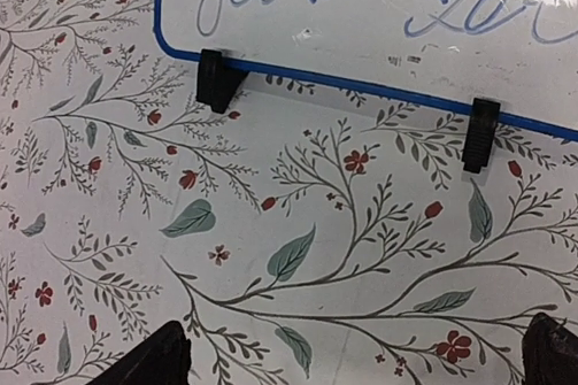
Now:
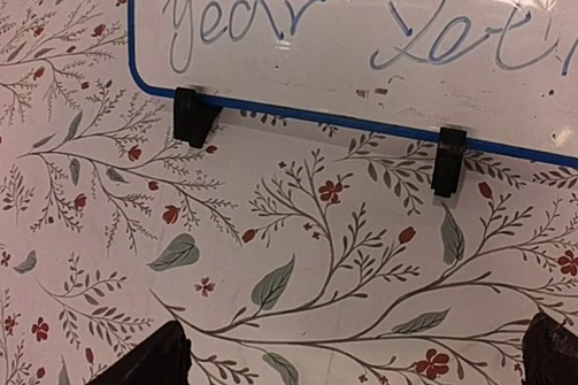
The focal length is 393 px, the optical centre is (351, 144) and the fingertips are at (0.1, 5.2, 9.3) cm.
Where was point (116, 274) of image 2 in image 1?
[127, 239]
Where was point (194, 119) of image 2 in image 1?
[218, 83]
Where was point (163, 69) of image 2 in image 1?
[189, 32]
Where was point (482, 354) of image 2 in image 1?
[505, 339]
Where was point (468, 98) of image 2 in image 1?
[502, 70]
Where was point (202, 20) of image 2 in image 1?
out of view
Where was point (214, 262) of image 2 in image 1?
[230, 230]
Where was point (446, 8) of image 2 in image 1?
out of view
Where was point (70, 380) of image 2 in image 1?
[71, 348]
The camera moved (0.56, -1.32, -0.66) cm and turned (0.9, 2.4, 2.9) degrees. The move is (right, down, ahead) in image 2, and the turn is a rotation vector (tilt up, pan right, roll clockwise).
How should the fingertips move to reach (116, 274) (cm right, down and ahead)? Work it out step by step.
Same point in image 1: (127, 239)
Lens distortion: too large to triangulate
Estimated depth: about 19.7 cm
Right of the camera: about -14.0 cm
Down from the camera: about 7.8 cm
Offset = (right, down, depth) - fingertips = (-14.0, 7.8, 19.7) - (0.1, 5.2, 9.3) = (-14.1, 2.6, 10.4) cm
Between the fingers? no
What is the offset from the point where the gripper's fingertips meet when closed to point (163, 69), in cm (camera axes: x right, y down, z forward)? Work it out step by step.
Same point in image 1: (189, 32)
Lens distortion: too large to triangulate
Estimated depth: about 22.3 cm
Right of the camera: about -11.7 cm
Down from the camera: about -4.6 cm
Offset = (right, down, depth) - fingertips = (-11.7, -4.6, 22.3) - (0.1, 5.2, 9.3) = (-11.8, -9.8, 13.0) cm
Between the fingers? no
